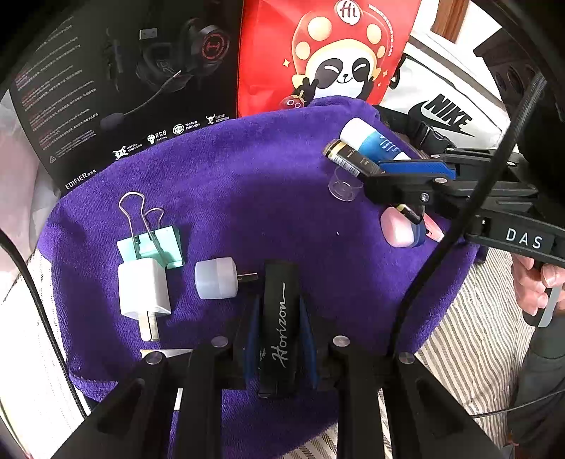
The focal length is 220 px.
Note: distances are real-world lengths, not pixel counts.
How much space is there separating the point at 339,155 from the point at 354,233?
0.062m

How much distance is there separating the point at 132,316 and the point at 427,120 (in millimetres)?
433

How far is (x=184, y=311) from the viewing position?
0.385 feet

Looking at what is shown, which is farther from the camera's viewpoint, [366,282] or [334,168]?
[334,168]

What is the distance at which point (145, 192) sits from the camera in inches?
5.58

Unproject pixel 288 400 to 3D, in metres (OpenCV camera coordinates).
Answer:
(0.006, 0.090, 0.101)

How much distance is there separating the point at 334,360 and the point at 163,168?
16.7cm

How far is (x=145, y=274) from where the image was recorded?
99 millimetres

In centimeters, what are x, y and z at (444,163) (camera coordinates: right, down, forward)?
(11.0, -5.3, 10.5)

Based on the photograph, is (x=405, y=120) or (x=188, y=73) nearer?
(x=188, y=73)

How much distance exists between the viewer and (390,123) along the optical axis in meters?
0.259

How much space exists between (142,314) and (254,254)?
8.0cm

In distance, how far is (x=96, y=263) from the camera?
0.376 feet

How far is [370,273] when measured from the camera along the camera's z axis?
0.146 meters

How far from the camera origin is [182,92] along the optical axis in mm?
144

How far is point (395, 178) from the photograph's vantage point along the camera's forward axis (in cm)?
10.6

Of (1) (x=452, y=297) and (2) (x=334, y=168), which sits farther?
(2) (x=334, y=168)

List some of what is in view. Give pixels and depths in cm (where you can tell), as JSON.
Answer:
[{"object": "white charger plug", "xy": [143, 290], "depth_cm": 9.5}, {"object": "purple towel", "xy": [247, 198], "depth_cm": 16.1}, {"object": "white Nike bag", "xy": [441, 106]}, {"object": "white USB light", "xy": [216, 279], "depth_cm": 10.9}, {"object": "green binder clip", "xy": [155, 244], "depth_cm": 11.5}]
